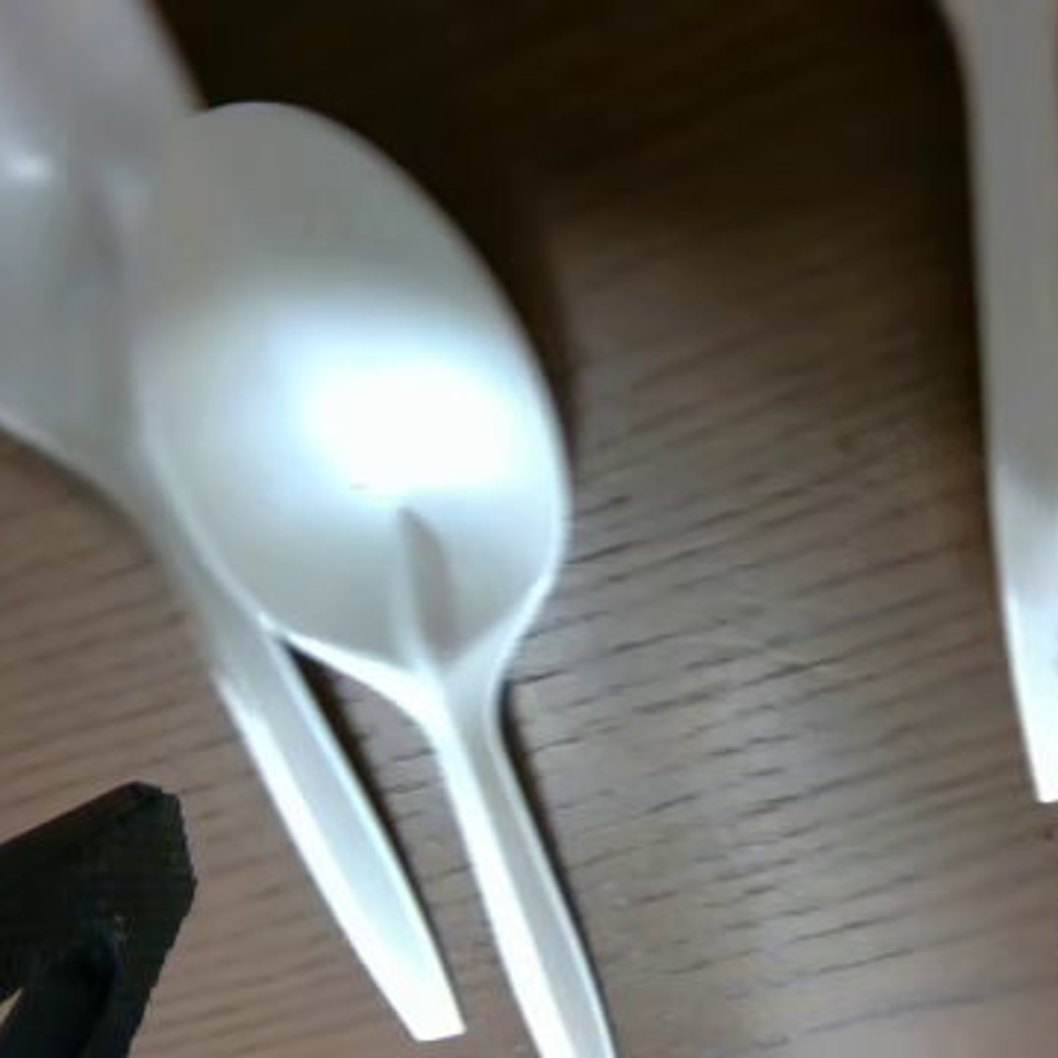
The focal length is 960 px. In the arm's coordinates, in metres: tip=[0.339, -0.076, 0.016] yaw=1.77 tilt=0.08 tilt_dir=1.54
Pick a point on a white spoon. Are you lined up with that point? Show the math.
White spoon: at (342, 392)
Where the gripper would land: (605, 702)
Error right in the picture ≈ -0.026 m
Error up in the picture ≈ 0.044 m
Picture right, in the arm's axes = (cos(yaw), sin(yaw)) = (cos(1.77), sin(1.77)) = (-0.198, 0.980)
Picture up, in the arm's axes = (-sin(yaw), cos(yaw)) = (-0.980, -0.198)
Move = error right × picture right + error up × picture up = -0.026 × (-0.198, 0.980) + 0.044 × (-0.980, -0.198) = (-0.038, -0.034) m
Target = tip + move = (0.339, -0.076) + (-0.038, -0.034) = (0.301, -0.110) m
Distance to move = √((-0.038)² + (-0.034)²) = 0.051 m
Lined up (within 0.02 m)? 0.051 ≥ 0.02, so no
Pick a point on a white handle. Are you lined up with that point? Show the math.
White handle: at (1038, 189)
Where the gripper would land: (605, 702)
Error right in the picture ≈ 0.042 m
Error up in the picture ≈ 0.062 m
Picture right, in the arm's axes = (cos(yaw), sin(yaw)) = (cos(1.77), sin(1.77)) = (-0.198, 0.980)
Picture up, in the arm's axes = (-sin(yaw), cos(yaw)) = (-0.980, -0.198)
Move = error right × picture right + error up × picture up = 0.042 × (-0.198, 0.980) + 0.062 × (-0.980, -0.198) = (-0.069, 0.029) m
Target = tip + move = (0.339, -0.076) + (-0.069, 0.029) = (0.270, -0.047) m
Distance to move = √((-0.069)² + 0.029²) = 0.075 m
Lined up (within 0.02 m)? 0.075 ≥ 0.02, so no
